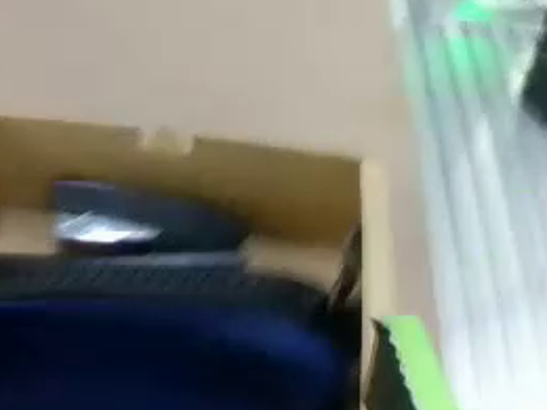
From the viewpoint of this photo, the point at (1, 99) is 0.528 meters away.
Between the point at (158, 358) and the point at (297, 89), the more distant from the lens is the point at (297, 89).
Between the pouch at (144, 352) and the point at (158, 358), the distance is 0.007 meters.
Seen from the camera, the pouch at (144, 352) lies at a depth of 0.337 meters.
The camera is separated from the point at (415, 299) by 0.455 meters.
